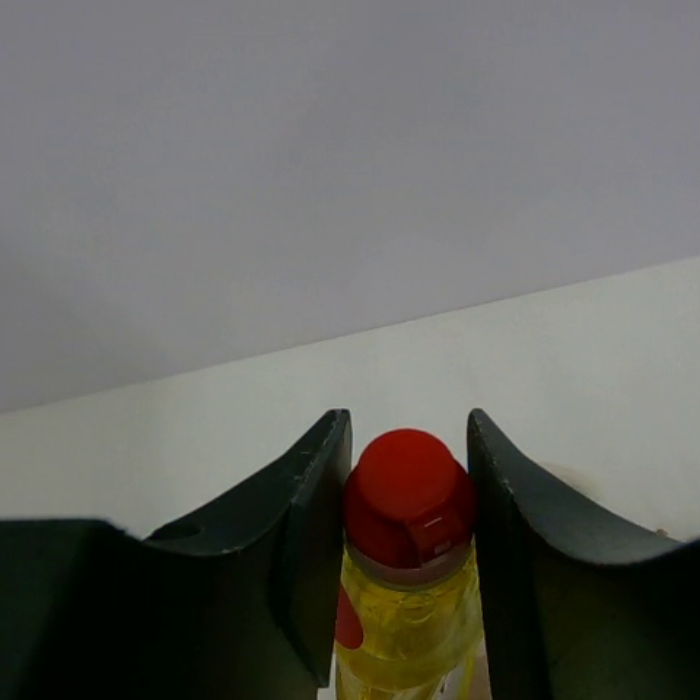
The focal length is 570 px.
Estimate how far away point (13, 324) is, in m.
0.587
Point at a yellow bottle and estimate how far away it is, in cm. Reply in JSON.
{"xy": [410, 619], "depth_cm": 13.3}
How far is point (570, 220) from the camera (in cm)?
68.2
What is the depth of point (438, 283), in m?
0.700
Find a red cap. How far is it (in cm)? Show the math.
Location: (410, 499)
Edges: (409, 429), (409, 568)
Span in the image = 568 - 429 = 139 px
Actual span ≈ 2.8 cm
Distance = focal length · actual span / span in the image = 570 · 2.8 / 139 = 11.5 cm
